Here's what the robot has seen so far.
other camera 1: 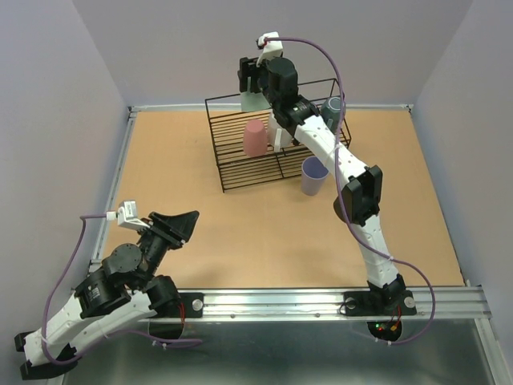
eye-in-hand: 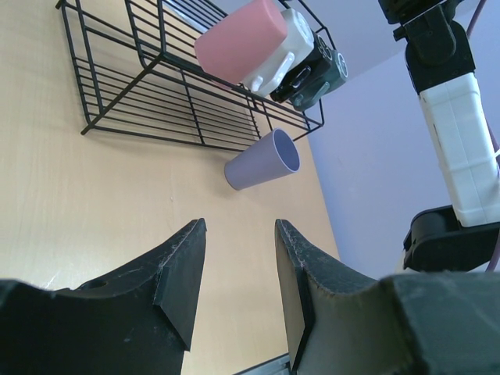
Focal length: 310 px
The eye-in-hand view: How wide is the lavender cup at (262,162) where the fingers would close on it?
0.074 metres
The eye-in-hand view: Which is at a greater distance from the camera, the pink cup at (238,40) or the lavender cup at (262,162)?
the lavender cup
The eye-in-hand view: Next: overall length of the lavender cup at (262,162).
0.143 metres
